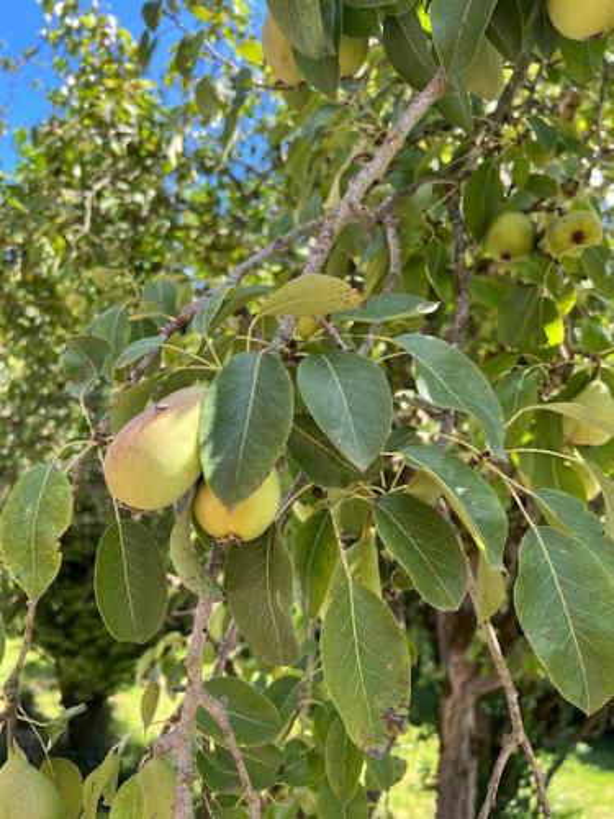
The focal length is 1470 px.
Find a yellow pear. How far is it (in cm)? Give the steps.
Pixel: (156, 452)
Opposite edges: (126, 503), (197, 387)
Size in pixels = sqrt((197 - 126)^2 + (503 - 387)^2) = 136 px
True size: about 6.5 cm
Distance from the camera = focal length * true size / size in pixels = 1470 * 6.5 / 136 = 70.3 cm
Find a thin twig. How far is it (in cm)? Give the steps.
Pixel: (361, 187)
Opposite edges: (272, 348), (439, 69)
Size in pixels = sqrt((439 - 272)^2 + (348 - 69)^2) = 325 px
True size: about 20.0 cm
Distance from the camera = focal length * true size / size in pixels = 1470 * 20.0 / 325 = 90.5 cm
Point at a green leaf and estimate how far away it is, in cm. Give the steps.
Pixel: (365, 667)
Opposite edges: (349, 579), (380, 755)
Size in pixels = sqrt((380 - 349)^2 + (755 - 579)^2) = 179 px
True size: about 8.9 cm
Distance from the camera = focal length * true size / size in pixels = 1470 * 8.9 / 179 = 73.1 cm
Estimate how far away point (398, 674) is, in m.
0.730
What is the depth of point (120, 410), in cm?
78.5
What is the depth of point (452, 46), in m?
0.807
